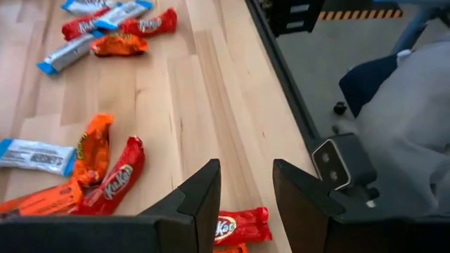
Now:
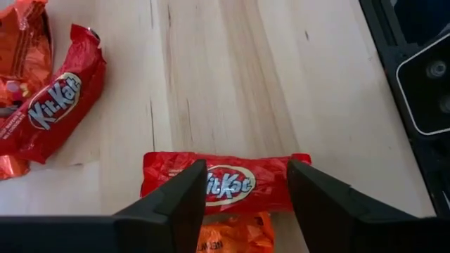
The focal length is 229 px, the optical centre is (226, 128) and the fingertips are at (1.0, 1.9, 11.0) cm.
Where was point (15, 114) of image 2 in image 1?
[97, 190]
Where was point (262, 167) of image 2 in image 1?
[240, 216]
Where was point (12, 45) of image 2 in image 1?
[90, 148]
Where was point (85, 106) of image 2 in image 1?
[131, 183]
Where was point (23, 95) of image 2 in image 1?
[96, 178]
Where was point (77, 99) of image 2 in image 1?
[129, 179]
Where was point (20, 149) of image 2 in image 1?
[96, 212]
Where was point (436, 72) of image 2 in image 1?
[326, 158]
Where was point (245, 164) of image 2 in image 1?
[230, 215]
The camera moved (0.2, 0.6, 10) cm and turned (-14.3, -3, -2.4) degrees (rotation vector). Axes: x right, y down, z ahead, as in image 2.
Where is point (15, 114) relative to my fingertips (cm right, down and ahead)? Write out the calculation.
Match in image 1: (97, 190)
Lens distortion: small
Corrected for the turn = (97, 190) rotated by (14.3, 3, 2.4) degrees = (115, 126)
Disparity in x = 115 − 15 = 100 px
Pixels from centre = 115 − 226 = -111 px
Depth = (focal length × move right − pixels from centre × move ahead) / disparity = (229 × 0.2 − (-111) × 10) / 100 = (45.8 − (-1110)) / 100 = 1155.8 / 100 = 11.6 cm
Right of the camera ≈ -10.9 cm
Down from the camera ≈ -0.7 cm
From the fingertips = (right, down, depth) − fingertips = (-10.9, -0.7, 11.6) − (1.0, 1.9, 11.0) = (-11.9, -2.6, 0.6) cm
Between the fingers? no
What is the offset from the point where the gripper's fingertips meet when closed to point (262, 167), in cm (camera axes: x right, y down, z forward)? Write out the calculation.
Match in image 1: (240, 216)
Lens distortion: small, but the parallax is too slight for a reliable depth
Depth by eye ≈ 11.6 cm
Right of the camera = (x − centre x) × depth / focal length = (262 − 226) × 11.6 / 229 = 1.8 cm
Down from the camera = (y − centre y) × depth / focal length = (167 − 128) × 11.6 / 229 = 2.0 cm
From the fingertips = (right, down, depth) − fingertips = (1.8, 2.0, 11.6) − (1.0, 1.9, 11.0) = (0.8, 0.1, 0.6) cm
Between the fingers? maybe
